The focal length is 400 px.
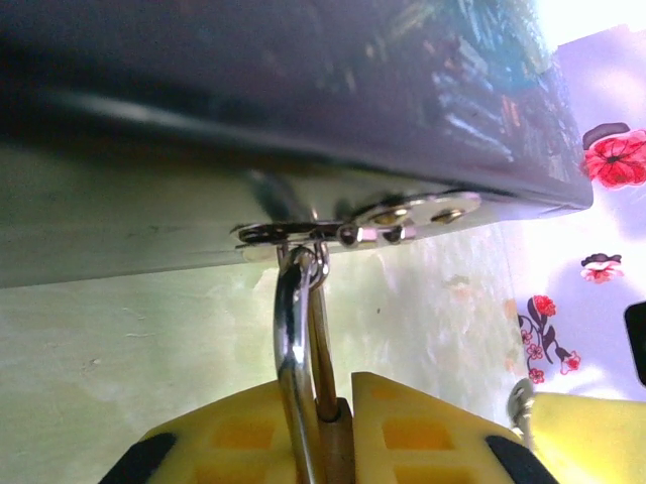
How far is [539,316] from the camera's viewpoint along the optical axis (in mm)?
533

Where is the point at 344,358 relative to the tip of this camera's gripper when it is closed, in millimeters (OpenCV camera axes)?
(9, 23, 84)

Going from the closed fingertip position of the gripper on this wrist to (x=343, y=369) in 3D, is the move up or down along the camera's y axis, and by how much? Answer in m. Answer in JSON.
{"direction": "down", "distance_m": 0.027}

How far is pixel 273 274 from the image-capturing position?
15.2 cm

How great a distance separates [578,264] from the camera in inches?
20.18

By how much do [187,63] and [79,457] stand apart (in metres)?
0.097

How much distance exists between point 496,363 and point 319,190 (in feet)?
1.250

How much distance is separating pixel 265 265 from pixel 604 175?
1.739 feet

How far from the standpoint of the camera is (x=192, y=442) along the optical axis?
61mm

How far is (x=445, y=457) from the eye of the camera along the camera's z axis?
0.058 metres

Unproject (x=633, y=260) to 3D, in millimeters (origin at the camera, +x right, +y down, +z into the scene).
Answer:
(380, 23, 480)

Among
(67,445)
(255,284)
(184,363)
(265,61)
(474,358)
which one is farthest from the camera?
(474,358)

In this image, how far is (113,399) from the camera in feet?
0.320

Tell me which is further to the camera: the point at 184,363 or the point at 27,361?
the point at 184,363

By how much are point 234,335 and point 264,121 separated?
10.9 cm

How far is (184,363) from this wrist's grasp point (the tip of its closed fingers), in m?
0.046

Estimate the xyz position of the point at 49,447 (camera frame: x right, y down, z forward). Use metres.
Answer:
(-0.059, 0.045, 0.086)

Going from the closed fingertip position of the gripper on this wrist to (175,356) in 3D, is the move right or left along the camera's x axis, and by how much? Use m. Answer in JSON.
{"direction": "left", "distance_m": 0.043}

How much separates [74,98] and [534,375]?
2.024 feet

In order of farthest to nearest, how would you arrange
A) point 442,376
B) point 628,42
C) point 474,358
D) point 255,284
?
point 628,42
point 474,358
point 442,376
point 255,284

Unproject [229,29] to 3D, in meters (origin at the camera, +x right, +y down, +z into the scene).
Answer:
(-0.008, -0.019, 0.034)

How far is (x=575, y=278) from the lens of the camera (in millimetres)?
513

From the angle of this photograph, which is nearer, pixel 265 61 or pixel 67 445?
pixel 265 61

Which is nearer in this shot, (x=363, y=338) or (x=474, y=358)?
(x=363, y=338)

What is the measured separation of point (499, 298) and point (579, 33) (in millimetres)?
253

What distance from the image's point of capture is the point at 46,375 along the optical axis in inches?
3.45

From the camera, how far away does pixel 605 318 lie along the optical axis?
49.2cm
